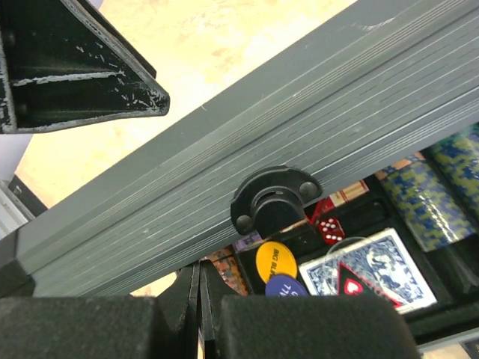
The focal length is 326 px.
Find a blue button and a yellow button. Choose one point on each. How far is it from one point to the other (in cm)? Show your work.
Blue button: pixel (287, 287), depth ≈ 30.7 cm
Yellow button: pixel (276, 260), depth ≈ 31.9 cm
Offset in the image plane ≈ 2.4 cm
Depth offset = 31.9 − 30.7 = 1.2 cm
Straight-line distance = √(offset in the image plane² + depth offset²) = √(2.4² + 1.2²) = 2.7 cm
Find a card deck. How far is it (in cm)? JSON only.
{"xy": [369, 270], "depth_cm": 27.8}
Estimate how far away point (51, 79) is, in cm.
14.5
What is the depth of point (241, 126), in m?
0.125
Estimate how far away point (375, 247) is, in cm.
28.0
